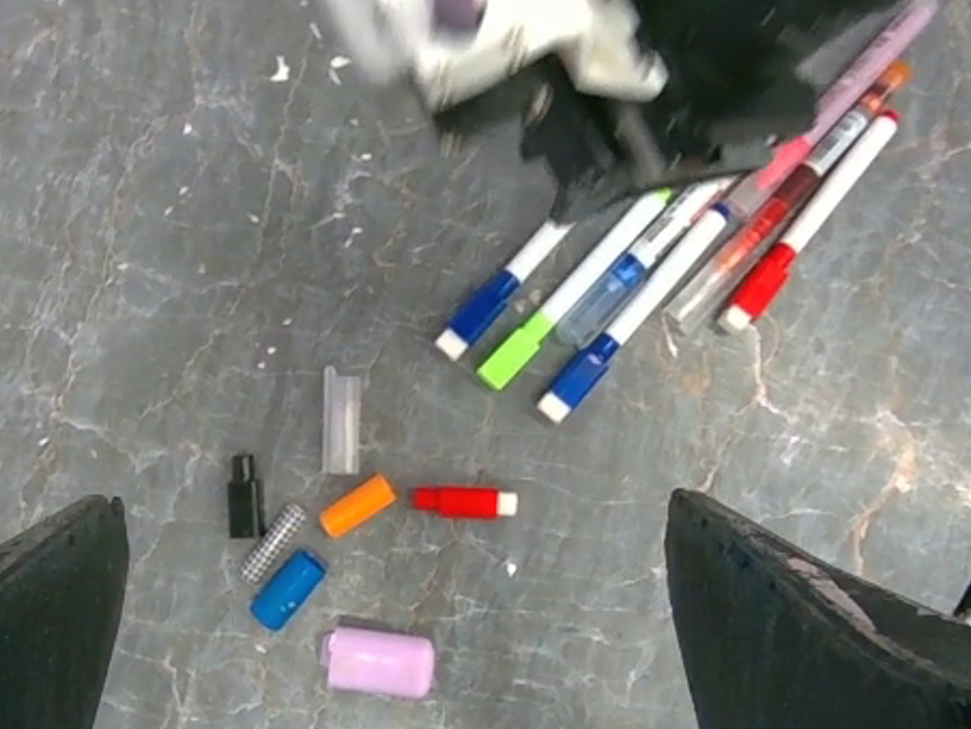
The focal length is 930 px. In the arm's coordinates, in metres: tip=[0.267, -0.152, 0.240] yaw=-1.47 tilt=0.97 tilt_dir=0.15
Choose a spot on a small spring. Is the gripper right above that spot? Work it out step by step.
Small spring: pixel (291, 521)
Going straight down, the gripper lands at: (435, 488)
Gap right in the picture ≈ -0.058 m
Gap up in the picture ≈ -0.013 m
Picture right, in the arm's axes = (cos(yaw), sin(yaw)) = (cos(-1.47), sin(-1.47)) = (0.101, -0.995)
Picture up, in the arm's axes = (-sin(yaw), cos(yaw)) = (0.995, 0.101)
Move = gap right · picture right + gap up · picture up = -0.058 · (0.101, -0.995) + (-0.013) · (0.995, 0.101) = (-0.019, 0.056) m
Goal = tip + move = (0.267, -0.152) + (-0.019, 0.056) = (0.248, -0.096) m
Length of the move = √((-0.019)² + 0.056²) = 0.059 m
Lined up (within 0.02 m)? 0.059 ≥ 0.02, so no
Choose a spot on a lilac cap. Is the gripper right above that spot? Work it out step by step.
Lilac cap: pixel (379, 663)
Going straight down, the gripper lands at: (435, 488)
Gap right in the picture ≈ -0.022 m
Gap up in the picture ≈ -0.067 m
Picture right, in the arm's axes = (cos(yaw), sin(yaw)) = (cos(-1.47), sin(-1.47)) = (0.101, -0.995)
Picture up, in the arm's axes = (-sin(yaw), cos(yaw)) = (0.995, 0.101)
Move = gap right · picture right + gap up · picture up = -0.022 · (0.101, -0.995) + (-0.067) · (0.995, 0.101) = (-0.069, 0.015) m
Goal = tip + move = (0.267, -0.152) + (-0.069, 0.015) = (0.198, -0.137) m
Length of the move = √((-0.069)² + 0.015²) = 0.071 m
Lined up (within 0.02 m)? 0.071 ≥ 0.02, so no
